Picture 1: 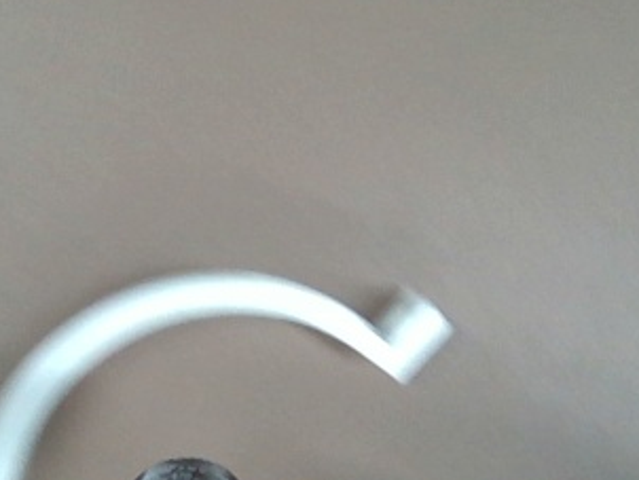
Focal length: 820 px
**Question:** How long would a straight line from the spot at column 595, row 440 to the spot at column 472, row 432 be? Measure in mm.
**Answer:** About 46 mm.

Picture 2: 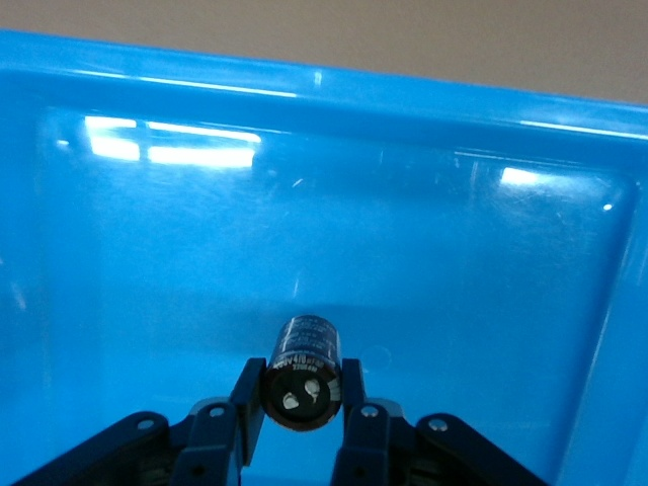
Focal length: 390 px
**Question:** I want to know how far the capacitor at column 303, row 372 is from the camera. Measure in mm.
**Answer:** About 138 mm.

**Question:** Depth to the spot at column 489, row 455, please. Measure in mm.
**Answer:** About 97 mm.

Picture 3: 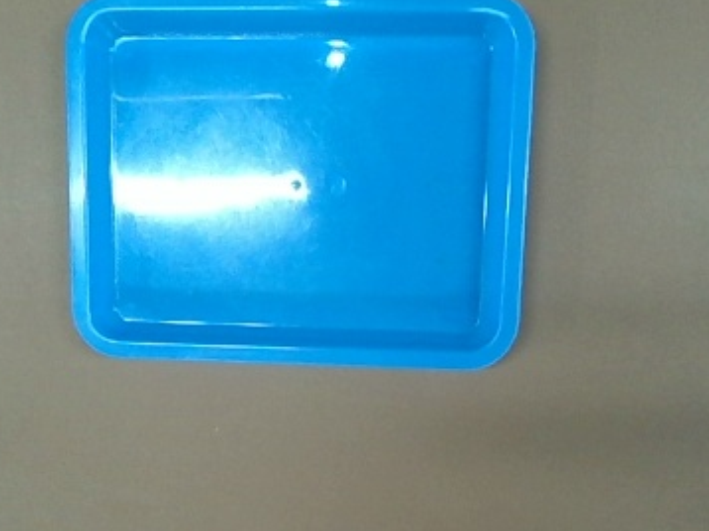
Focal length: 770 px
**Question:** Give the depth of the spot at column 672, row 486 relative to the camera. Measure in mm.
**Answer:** About 589 mm.

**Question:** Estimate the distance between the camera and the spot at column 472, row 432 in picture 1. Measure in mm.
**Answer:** About 289 mm.

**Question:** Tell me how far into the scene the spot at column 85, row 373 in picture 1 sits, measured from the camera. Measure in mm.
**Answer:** About 263 mm.

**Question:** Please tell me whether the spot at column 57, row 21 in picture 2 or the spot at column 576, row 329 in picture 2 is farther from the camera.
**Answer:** The spot at column 576, row 329 in picture 2.

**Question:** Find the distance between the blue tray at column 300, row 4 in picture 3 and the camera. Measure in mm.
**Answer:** About 560 mm.

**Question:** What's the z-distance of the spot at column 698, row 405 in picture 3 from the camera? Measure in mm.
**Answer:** About 586 mm.

